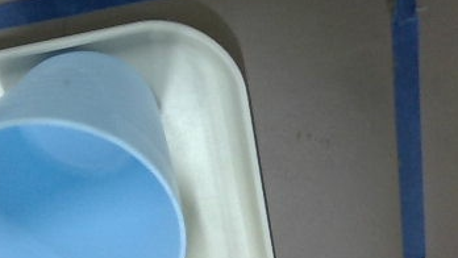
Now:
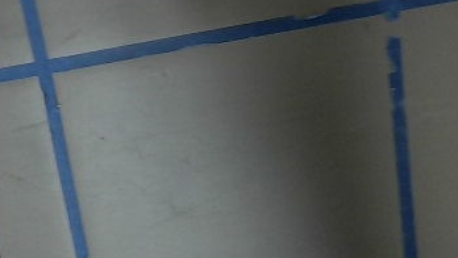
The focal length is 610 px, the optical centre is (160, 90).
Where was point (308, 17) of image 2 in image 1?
out of view
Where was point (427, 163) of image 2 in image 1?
out of view
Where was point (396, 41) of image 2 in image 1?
out of view
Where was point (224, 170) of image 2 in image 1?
out of view
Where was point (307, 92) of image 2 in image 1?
out of view
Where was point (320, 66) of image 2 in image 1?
out of view
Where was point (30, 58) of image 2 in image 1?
out of view
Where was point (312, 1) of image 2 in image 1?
out of view
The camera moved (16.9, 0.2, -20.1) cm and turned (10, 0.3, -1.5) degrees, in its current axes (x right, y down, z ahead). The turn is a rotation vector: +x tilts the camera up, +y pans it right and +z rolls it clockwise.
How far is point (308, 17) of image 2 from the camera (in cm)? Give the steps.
In image 1: out of view, so can't triangulate
Depth by eye ≈ 41.7 cm
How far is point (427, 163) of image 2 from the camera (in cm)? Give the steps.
In image 1: out of view, so can't triangulate
Depth by eye ≈ 44.0 cm
